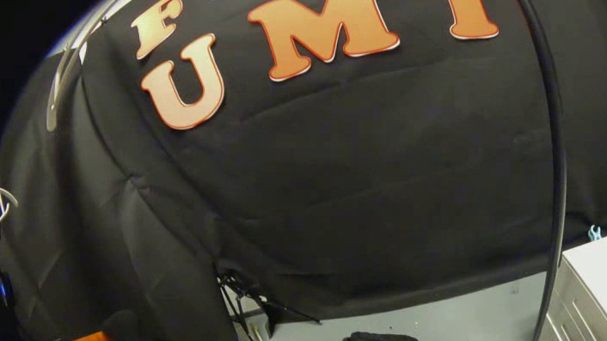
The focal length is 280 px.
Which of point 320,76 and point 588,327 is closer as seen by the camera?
point 588,327

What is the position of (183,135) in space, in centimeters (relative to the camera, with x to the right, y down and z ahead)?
(-43.6, -16.2, 91.0)

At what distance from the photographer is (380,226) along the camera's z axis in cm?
88.7

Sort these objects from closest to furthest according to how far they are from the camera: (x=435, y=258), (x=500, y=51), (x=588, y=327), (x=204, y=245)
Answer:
(x=588, y=327)
(x=500, y=51)
(x=435, y=258)
(x=204, y=245)

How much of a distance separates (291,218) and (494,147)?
0.732 metres

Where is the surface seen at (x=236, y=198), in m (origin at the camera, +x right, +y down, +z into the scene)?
(-0.245, 0.103, 0.964)

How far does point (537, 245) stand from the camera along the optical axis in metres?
0.762

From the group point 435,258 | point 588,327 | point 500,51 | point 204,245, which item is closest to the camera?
point 588,327

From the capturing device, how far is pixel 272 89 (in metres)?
0.799

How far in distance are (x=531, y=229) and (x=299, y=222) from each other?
0.894 metres

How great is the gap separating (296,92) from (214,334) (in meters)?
1.036

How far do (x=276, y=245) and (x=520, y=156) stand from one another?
95.0 cm

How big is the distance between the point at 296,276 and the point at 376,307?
40.1 centimetres

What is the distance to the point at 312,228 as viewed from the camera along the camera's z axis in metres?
0.948

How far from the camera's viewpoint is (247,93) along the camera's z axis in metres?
0.815

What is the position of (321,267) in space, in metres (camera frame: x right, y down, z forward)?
(0.058, 0.428, 1.015)

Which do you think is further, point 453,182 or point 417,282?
point 417,282

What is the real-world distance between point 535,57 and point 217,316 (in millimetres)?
1594

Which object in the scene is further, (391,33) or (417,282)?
(417,282)

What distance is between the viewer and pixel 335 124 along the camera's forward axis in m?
0.800

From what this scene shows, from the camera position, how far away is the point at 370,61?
715mm

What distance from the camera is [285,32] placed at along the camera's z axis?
28.52 inches

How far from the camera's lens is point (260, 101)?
0.817 m
